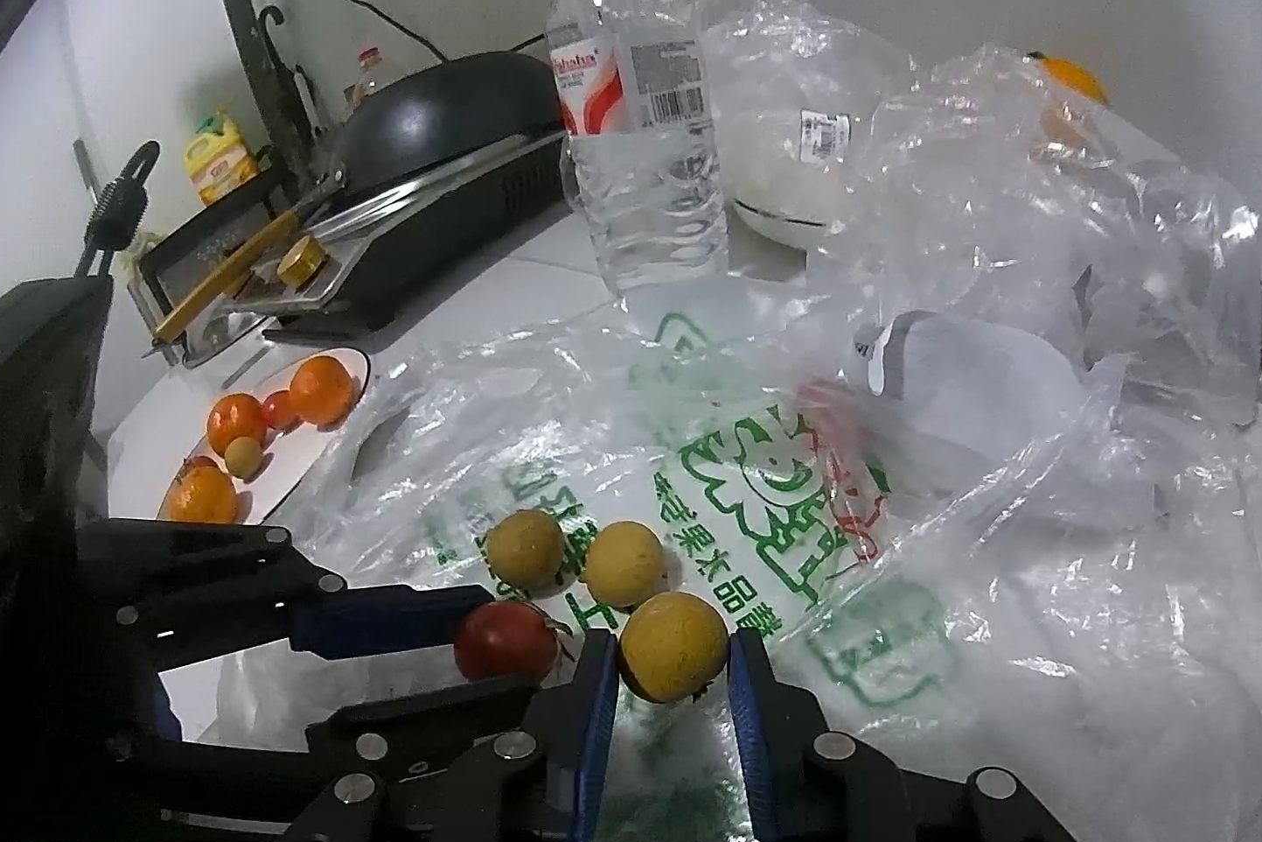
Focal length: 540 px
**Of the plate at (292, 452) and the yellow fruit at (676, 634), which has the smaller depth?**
The yellow fruit.

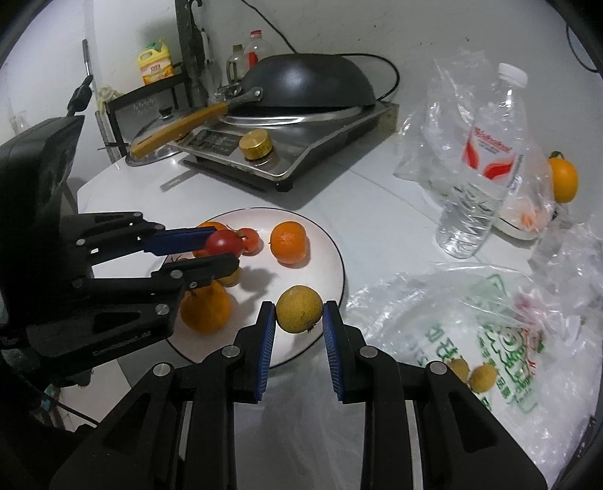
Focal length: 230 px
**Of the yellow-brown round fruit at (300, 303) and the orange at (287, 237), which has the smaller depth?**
The yellow-brown round fruit.

